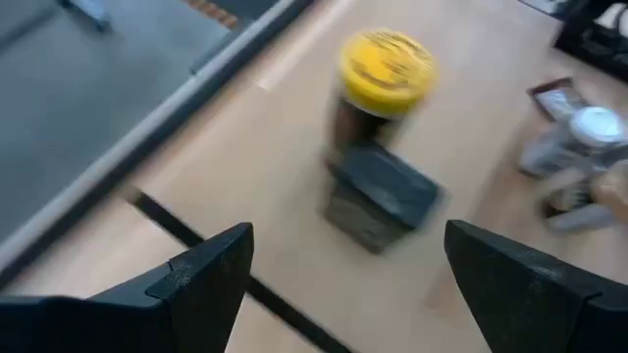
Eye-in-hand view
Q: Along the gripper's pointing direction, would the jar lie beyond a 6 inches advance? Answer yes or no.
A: no
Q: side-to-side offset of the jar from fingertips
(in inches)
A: I'd say 0.9 inches right.
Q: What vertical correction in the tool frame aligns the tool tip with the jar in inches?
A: Just 2.0 inches up.
